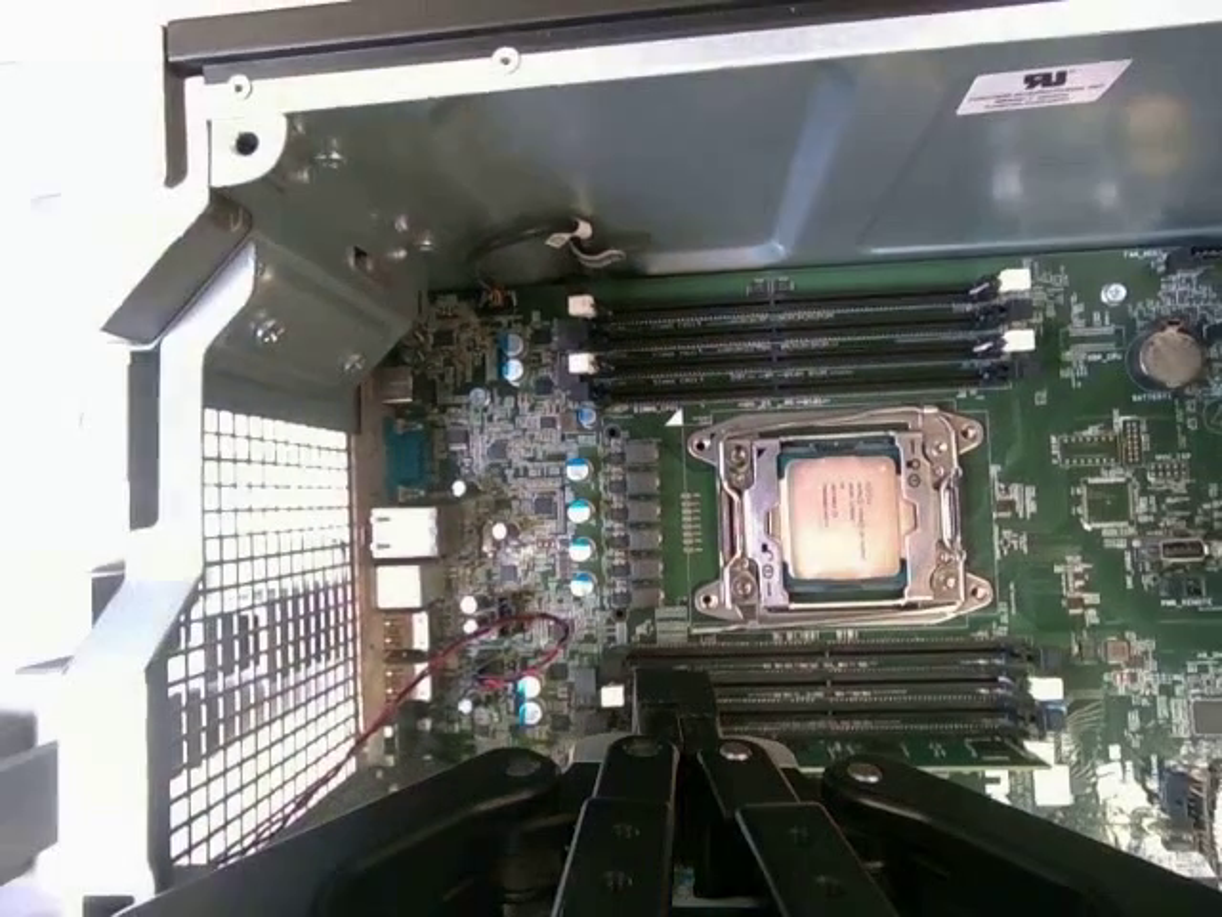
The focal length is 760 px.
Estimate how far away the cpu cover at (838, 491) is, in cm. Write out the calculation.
True span: about 6.9 cm
Edges: (836, 413), (843, 610)
Span in pixels = sqrt((843 - 836)^2 + (610 - 413)^2) = 197 px
Depth = focal length * true span / span in pixels = 760 * 6.9 / 197 = 26.6 cm
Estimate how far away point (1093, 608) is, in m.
0.258
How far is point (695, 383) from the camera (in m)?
0.274
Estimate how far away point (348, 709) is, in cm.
24.1
